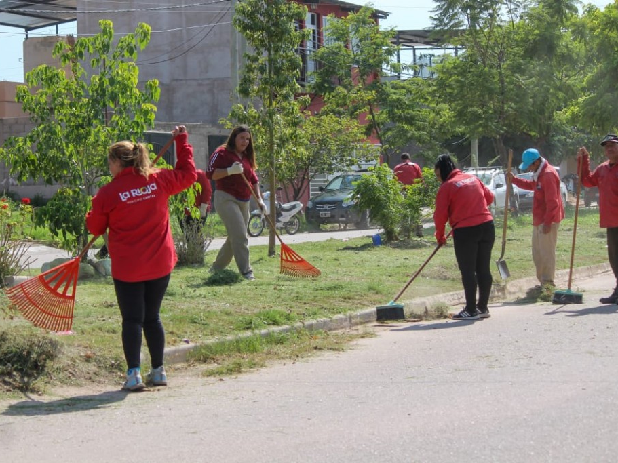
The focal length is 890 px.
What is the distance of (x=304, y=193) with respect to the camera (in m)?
33.6

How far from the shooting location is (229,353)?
7970 millimetres

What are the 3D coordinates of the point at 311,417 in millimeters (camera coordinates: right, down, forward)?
(13, 1190, 5653)

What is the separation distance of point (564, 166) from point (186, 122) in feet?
82.1

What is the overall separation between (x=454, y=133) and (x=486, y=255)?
24.5m

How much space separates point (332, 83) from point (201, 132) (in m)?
9.01

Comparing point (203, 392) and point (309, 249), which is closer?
point (203, 392)

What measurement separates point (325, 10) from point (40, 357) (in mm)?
34584

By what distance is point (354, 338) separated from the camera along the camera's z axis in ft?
28.8

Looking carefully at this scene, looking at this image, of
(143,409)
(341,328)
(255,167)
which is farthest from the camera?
(255,167)

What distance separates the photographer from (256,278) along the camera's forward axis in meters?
11.6

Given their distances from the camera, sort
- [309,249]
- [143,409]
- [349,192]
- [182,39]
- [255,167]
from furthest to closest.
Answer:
1. [182,39]
2. [349,192]
3. [309,249]
4. [255,167]
5. [143,409]

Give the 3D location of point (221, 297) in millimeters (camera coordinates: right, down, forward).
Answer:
(-964, 733, 9751)

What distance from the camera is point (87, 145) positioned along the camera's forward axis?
11.0 metres

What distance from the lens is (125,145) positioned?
21.6 feet

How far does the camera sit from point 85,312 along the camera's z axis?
8544 mm

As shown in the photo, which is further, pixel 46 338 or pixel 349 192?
pixel 349 192

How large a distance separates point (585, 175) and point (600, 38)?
1664 cm

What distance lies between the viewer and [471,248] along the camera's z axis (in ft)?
32.0

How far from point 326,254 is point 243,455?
10322 mm

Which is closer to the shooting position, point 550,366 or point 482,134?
point 550,366

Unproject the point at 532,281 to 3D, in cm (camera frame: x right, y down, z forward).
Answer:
(325, 73, 1297)

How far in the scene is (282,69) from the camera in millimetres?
14097
